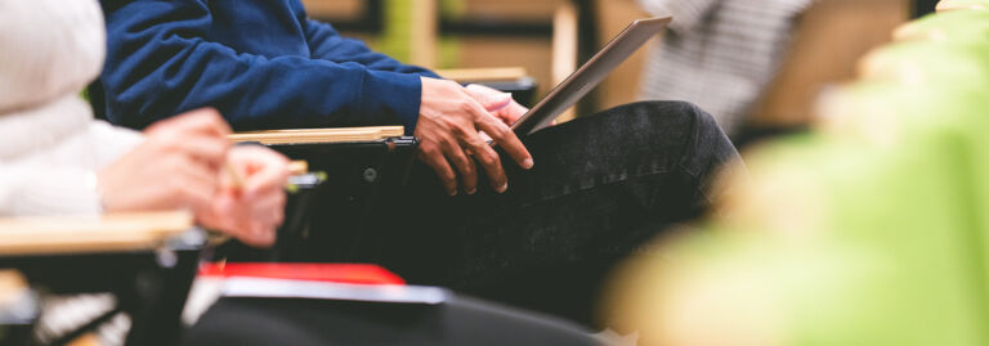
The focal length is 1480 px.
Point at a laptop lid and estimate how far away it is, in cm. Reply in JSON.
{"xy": [590, 75], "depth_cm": 179.2}
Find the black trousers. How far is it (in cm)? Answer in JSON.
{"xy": [559, 210], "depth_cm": 179.9}
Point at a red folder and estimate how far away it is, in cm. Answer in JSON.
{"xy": [305, 273], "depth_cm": 134.8}
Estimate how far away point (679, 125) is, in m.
1.821
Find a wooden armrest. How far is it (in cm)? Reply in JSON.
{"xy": [320, 135], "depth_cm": 163.7}
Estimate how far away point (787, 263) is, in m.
0.979
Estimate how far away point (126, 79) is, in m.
1.671
